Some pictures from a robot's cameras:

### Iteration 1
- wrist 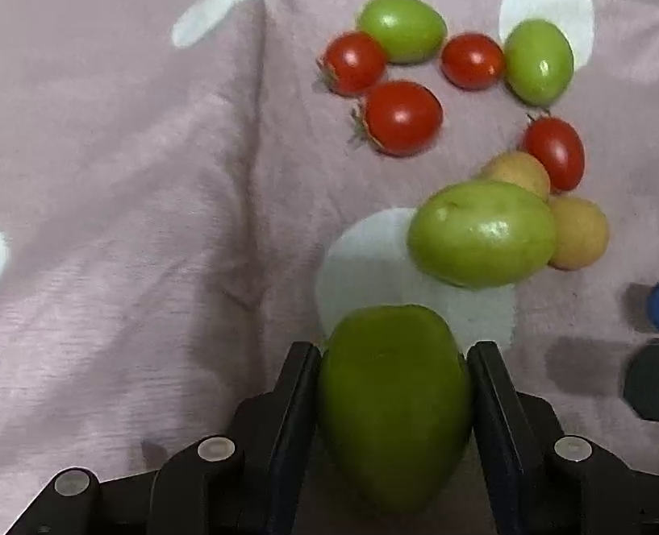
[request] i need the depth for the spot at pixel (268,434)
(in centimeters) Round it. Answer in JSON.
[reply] {"value_cm": 9}
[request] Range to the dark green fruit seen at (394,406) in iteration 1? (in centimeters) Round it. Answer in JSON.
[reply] {"value_cm": 10}

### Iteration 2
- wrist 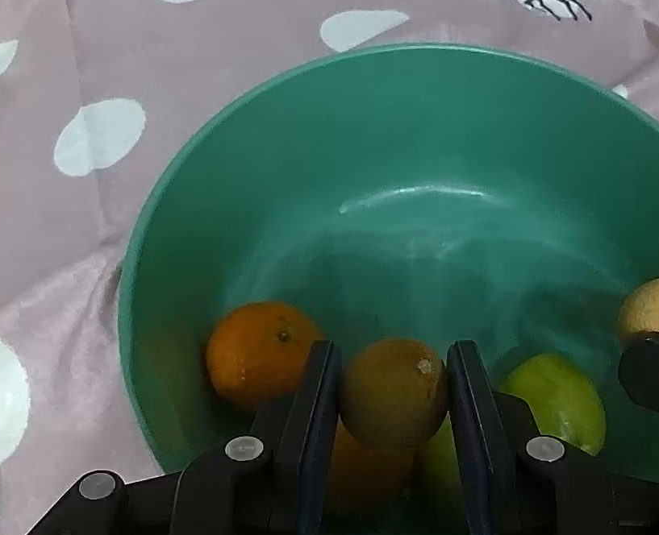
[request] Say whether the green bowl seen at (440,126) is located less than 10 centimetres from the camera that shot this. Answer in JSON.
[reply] {"value": false}
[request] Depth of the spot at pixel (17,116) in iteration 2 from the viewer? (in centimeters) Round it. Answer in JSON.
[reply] {"value_cm": 30}
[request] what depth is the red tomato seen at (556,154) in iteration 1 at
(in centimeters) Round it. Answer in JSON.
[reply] {"value_cm": 17}
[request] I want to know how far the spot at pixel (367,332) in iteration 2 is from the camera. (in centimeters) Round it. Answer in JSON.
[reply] {"value_cm": 20}
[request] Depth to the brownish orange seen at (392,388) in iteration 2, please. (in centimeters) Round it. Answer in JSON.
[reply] {"value_cm": 11}
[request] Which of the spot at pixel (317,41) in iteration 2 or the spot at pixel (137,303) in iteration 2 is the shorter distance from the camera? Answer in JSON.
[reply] {"value": "spot at pixel (137,303) in iteration 2"}
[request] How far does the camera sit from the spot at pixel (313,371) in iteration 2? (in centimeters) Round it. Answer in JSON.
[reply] {"value_cm": 11}
